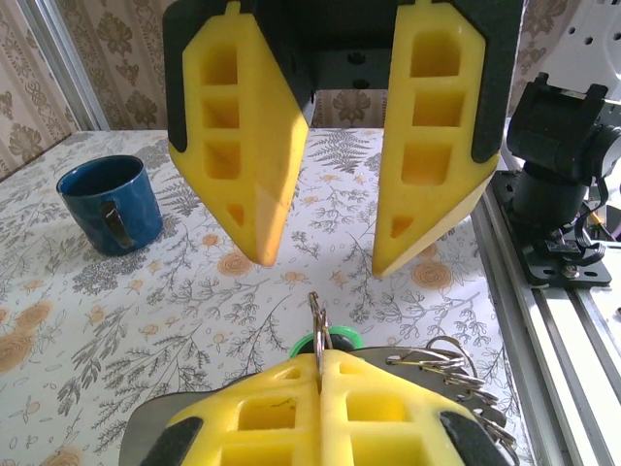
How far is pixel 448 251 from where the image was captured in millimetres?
394

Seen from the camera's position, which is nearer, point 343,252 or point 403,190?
point 403,190

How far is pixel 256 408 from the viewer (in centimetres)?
7.3

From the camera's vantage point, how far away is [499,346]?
0.998 feet

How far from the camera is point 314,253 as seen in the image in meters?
0.41

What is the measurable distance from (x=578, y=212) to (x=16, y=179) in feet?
2.58

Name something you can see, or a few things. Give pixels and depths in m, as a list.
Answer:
- table [194, 320]: 0.349 m
- metal rail [543, 320]: 0.322 m
- mug [108, 204]: 0.374 m

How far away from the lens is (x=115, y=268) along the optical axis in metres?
0.41

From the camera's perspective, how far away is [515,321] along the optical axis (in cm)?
32.5

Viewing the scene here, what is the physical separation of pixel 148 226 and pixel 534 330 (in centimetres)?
40.0

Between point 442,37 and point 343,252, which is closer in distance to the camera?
point 442,37

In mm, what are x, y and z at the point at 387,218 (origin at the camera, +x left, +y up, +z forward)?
(-17, 3, 89)

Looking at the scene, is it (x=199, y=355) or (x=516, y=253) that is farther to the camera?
(x=516, y=253)

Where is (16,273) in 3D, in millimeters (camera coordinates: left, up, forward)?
(335, -45, 421)

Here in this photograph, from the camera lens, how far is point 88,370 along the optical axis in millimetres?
316

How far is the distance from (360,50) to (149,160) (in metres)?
0.57

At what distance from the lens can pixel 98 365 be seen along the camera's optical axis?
319mm

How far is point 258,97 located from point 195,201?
0.44 meters
